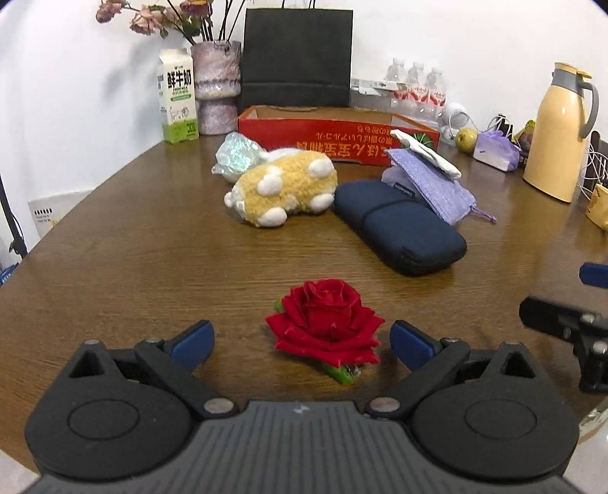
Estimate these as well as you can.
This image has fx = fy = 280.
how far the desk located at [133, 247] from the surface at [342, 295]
20.0 centimetres.
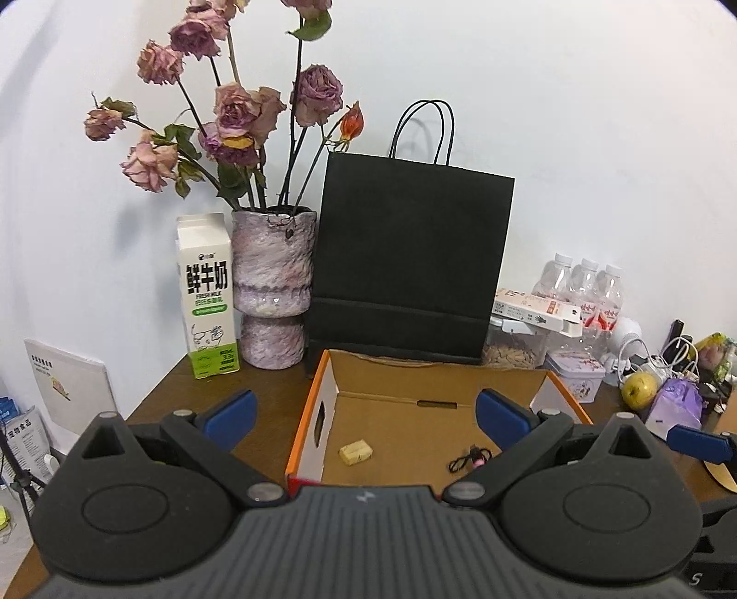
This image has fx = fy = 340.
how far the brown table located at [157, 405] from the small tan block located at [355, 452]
27.6 centimetres.
